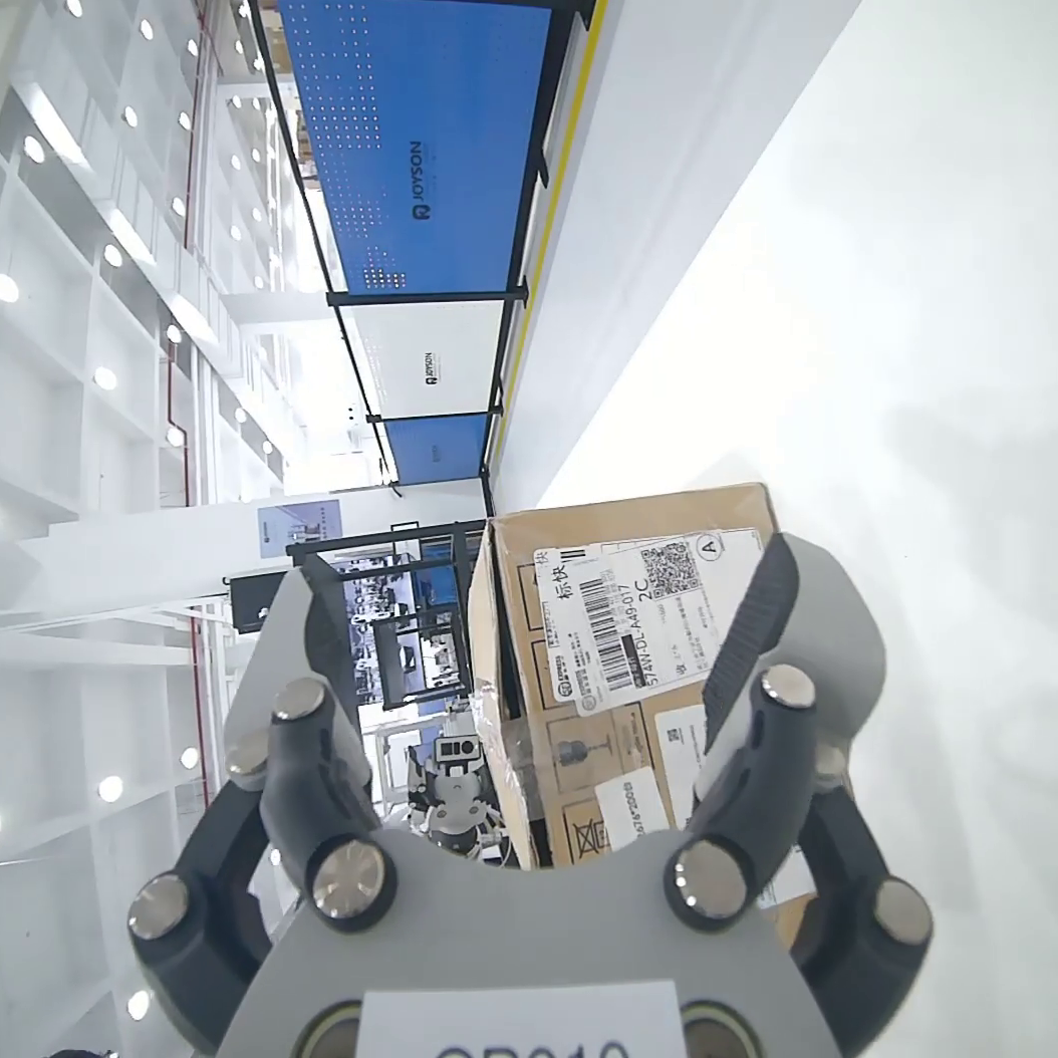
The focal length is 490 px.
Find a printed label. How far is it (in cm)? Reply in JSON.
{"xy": [636, 617], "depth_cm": 22.5}
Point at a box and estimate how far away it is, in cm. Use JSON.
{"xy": [596, 769], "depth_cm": 21.1}
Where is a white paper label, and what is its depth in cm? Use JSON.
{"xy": [601, 1019], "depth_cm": 4.6}
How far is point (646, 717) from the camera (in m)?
0.218
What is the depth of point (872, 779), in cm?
22.7
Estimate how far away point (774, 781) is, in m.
0.067
